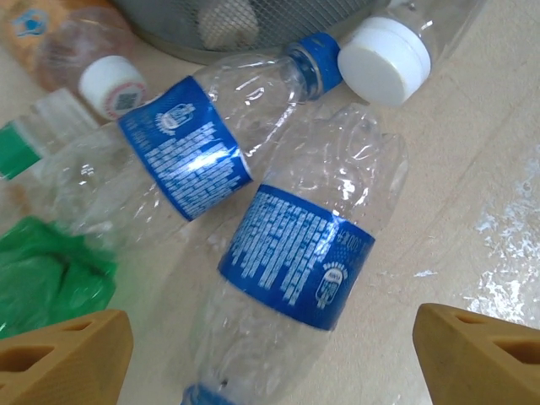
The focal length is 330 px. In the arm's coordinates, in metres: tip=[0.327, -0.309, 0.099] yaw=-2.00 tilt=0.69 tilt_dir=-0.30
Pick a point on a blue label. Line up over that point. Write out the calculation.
Blue label: at (299, 262)
Spot straight below the gripper: (276, 311)
Gap right in the image ≈ 0.009 m
Gap up in the image ≈ 0.017 m
Image right, in the arm's axes = (cos(yaw), sin(yaw)) = (cos(-2.00), sin(-2.00)) = (-0.416, -0.909)
Image up, in the arm's axes = (-sin(yaw), cos(yaw)) = (0.909, -0.416)
Move = gap right · image right + gap up · image up = 0.009 · (-0.416, -0.909) + 0.017 · (0.909, -0.416) = (0.012, -0.015) m
New position = tip + move = (0.327, -0.309) + (0.012, -0.015) = (0.339, -0.324) m
Distance to move = √(0.012² + (-0.015)²) = 0.019 m
Lined up already (within 0.02 m)? 0.019 < 0.02, so yes
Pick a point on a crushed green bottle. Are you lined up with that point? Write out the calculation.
Crushed green bottle: at (46, 273)
Spot straight below the gripper: (276, 311)
Gap right in the image ≈ -0.098 m
Gap up in the image ≈ 0.012 m
Image right, in the arm's axes = (cos(yaw), sin(yaw)) = (cos(-2.00), sin(-2.00)) = (-0.416, -0.909)
Image up, in the arm's axes = (-sin(yaw), cos(yaw)) = (0.909, -0.416)
Move = gap right · image right + gap up · image up = -0.098 · (-0.416, -0.909) + 0.012 · (0.909, -0.416) = (0.052, 0.084) m
New position = tip + move = (0.327, -0.309) + (0.052, 0.084) = (0.379, -0.225) m
Distance to move = √(0.052² + 0.084²) = 0.099 m
Lined up (within 0.02 m)? 0.099 ≥ 0.02, so no
